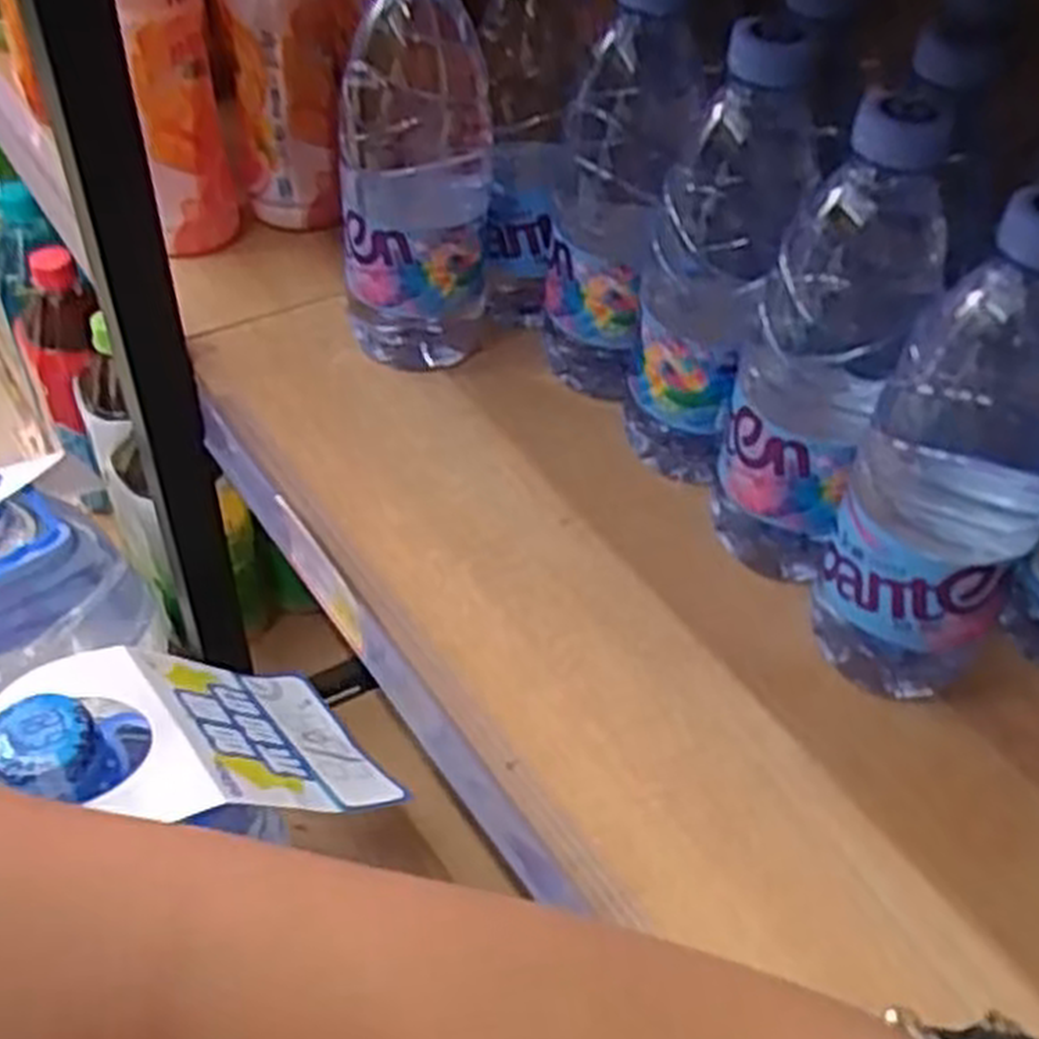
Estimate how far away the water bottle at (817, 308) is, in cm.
42.7
